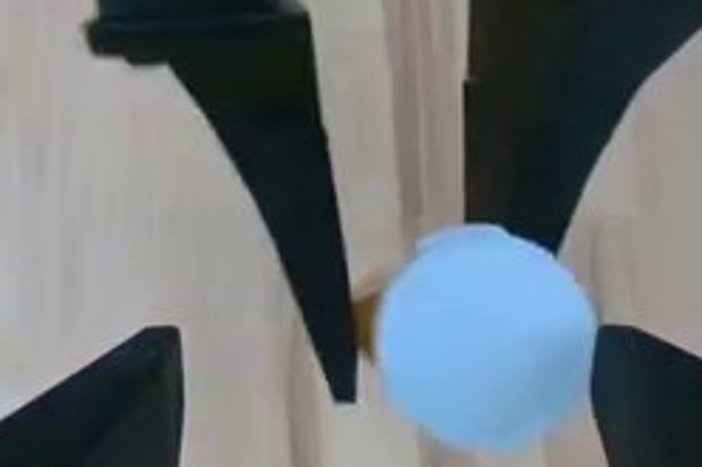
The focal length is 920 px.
In camera coordinates, the round white cap at 488,326 has a depth of 0.109 m.
The real-world width of the round white cap at 488,326 is close to 0.025 m.
